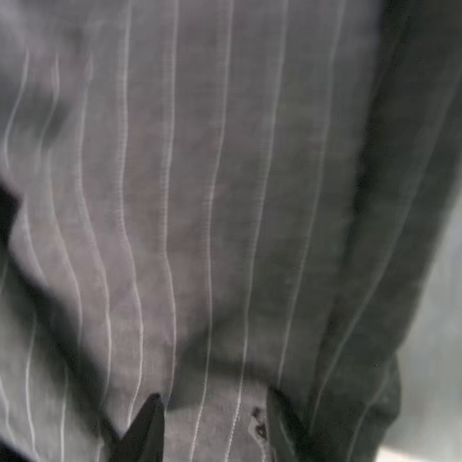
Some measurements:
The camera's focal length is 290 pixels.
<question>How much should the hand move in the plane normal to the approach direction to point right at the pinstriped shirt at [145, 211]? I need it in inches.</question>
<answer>Left: 0.7 in / up: 2.3 in.</answer>
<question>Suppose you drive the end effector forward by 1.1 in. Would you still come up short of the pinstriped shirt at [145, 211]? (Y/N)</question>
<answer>N.</answer>
